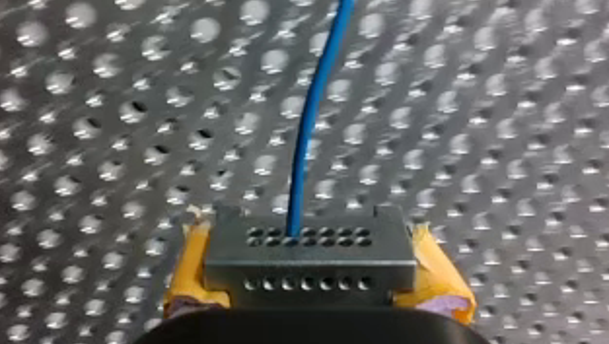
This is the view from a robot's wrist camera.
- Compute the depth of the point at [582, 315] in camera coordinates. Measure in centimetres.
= 29.0
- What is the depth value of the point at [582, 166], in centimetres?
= 25.3
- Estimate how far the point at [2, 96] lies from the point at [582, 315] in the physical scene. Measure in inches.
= 11.0
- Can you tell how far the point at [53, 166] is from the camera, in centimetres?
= 24.0
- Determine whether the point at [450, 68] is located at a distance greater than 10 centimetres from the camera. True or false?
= true
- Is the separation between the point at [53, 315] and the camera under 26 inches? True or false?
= true
